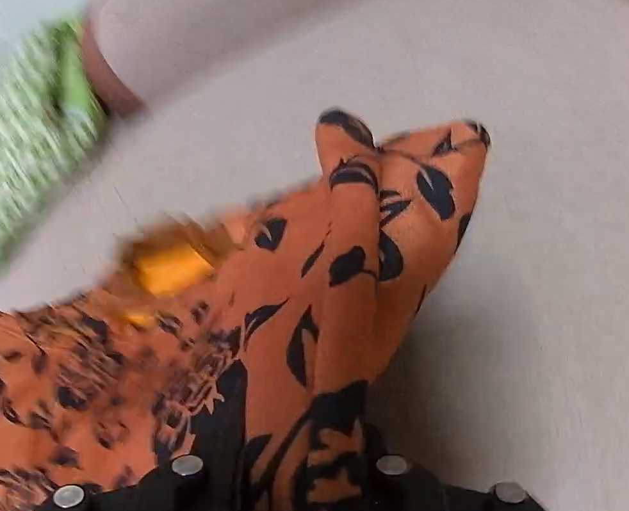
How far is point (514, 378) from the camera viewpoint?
17.5 cm

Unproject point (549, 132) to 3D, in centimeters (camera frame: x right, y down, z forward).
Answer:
(16.1, -8.5, 22.5)

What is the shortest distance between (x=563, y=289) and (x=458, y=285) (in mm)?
62

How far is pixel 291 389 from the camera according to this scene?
3.23 inches

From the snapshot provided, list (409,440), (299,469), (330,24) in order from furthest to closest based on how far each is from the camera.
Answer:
(330,24) → (409,440) → (299,469)

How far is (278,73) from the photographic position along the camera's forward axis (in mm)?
431

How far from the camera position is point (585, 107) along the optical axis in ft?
0.71

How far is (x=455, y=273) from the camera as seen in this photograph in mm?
218

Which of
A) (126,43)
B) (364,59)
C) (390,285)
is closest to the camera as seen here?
(390,285)

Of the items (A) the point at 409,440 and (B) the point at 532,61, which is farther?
(B) the point at 532,61

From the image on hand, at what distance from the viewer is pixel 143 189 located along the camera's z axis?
459mm

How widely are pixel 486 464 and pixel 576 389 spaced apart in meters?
0.06

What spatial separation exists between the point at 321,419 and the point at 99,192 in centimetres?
58.4

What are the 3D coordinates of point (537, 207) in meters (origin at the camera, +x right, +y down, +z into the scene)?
(0.135, -0.031, 0.209)

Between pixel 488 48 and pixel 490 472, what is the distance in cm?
31.9

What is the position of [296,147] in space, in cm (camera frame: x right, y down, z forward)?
(-1.5, -9.6, 34.1)

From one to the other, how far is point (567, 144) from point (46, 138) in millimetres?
693

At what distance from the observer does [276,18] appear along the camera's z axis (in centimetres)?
48.9

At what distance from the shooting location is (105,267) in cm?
41.9

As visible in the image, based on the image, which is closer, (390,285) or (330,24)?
(390,285)

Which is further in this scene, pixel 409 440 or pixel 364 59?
pixel 364 59

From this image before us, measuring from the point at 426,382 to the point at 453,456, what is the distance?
4.3cm

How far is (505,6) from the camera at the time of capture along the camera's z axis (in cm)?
30.3
